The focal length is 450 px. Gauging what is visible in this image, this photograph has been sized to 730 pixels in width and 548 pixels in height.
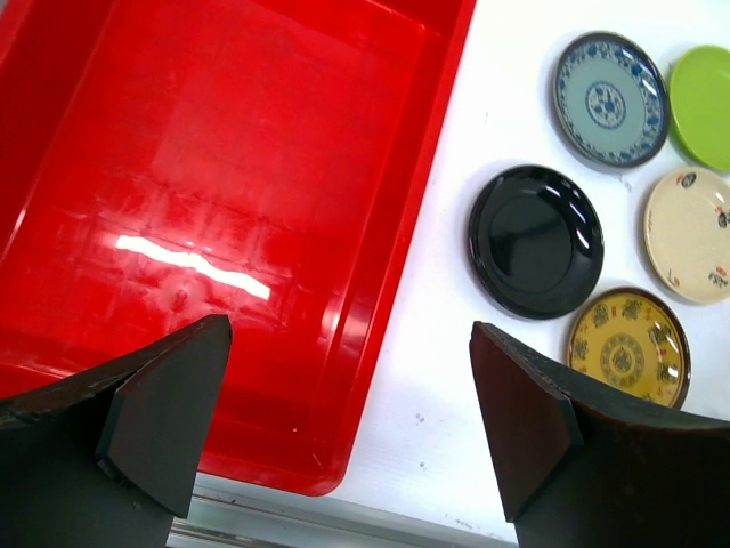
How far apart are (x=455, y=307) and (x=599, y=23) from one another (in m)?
0.37

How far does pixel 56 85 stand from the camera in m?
0.32

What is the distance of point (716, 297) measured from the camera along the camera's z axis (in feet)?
1.63

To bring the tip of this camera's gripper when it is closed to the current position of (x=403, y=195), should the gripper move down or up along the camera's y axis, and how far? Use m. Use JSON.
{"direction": "up", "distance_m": 0.079}

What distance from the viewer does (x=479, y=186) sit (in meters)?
0.43

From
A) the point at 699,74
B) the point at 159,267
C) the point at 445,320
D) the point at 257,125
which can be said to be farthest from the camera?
the point at 699,74

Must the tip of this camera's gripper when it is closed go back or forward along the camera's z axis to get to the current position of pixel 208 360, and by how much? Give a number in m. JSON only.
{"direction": "back", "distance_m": 0.018}

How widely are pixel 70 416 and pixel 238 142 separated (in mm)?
335

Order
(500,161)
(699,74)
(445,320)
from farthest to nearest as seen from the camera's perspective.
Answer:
(699,74) → (500,161) → (445,320)

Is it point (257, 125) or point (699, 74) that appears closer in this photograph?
point (257, 125)

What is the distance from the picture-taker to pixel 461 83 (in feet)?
1.44

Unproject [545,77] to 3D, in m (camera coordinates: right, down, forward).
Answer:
(0.190, -0.212, 0.468)

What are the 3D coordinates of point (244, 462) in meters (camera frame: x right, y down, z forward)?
(-0.077, 0.117, 0.284)

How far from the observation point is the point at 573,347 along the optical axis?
1.432ft

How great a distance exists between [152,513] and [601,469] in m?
0.09

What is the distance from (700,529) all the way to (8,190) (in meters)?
0.39

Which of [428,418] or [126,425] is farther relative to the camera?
[428,418]

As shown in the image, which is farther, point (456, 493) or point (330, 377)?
point (456, 493)

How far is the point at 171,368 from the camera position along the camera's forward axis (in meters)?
0.11

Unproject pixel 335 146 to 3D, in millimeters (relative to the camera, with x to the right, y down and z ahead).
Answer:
(-26, -116, 394)

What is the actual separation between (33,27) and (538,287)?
17.43 inches

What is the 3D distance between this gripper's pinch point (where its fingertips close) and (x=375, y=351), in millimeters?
168

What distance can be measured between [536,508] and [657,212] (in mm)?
503

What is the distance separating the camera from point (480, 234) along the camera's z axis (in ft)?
1.35

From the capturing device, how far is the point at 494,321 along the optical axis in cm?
42.3

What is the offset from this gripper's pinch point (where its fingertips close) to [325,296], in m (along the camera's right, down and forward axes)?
(-0.027, -0.001, 0.229)

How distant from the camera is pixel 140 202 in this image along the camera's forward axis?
0.35m
